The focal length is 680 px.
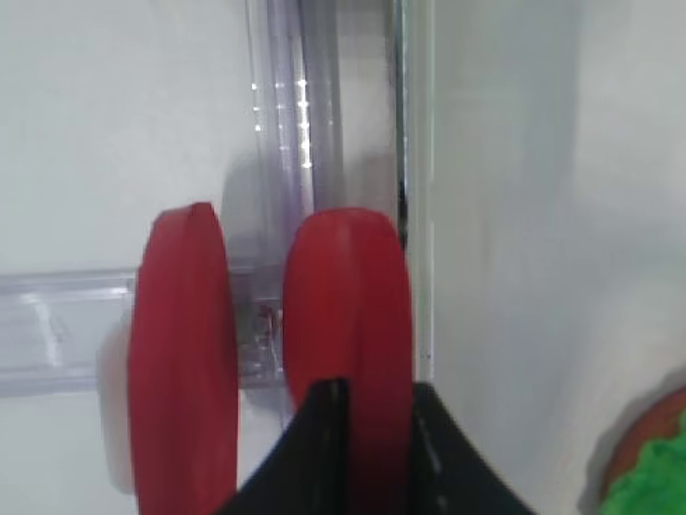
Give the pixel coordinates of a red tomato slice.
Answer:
(354, 291)

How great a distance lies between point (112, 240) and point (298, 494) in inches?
5.04

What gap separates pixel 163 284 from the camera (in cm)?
13.6

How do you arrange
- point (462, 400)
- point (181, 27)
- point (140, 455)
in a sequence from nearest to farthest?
point (140, 455)
point (181, 27)
point (462, 400)

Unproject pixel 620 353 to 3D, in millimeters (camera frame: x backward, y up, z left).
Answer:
(-202, -28, -82)

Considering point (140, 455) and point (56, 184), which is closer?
point (140, 455)

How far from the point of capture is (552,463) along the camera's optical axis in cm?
21.3

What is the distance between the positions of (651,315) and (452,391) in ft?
0.203

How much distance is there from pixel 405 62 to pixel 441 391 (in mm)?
96

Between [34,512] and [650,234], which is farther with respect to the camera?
[34,512]

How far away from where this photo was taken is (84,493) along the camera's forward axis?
0.700 feet

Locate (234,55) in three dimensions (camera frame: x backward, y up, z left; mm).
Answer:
(-177, 52, 28)

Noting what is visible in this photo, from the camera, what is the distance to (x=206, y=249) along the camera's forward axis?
0.160m

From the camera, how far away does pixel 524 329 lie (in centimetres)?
20.0

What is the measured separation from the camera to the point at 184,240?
14.3 centimetres

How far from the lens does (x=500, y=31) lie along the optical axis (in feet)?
0.572

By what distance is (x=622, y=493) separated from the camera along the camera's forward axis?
19.1cm

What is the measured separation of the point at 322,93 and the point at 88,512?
0.478 feet
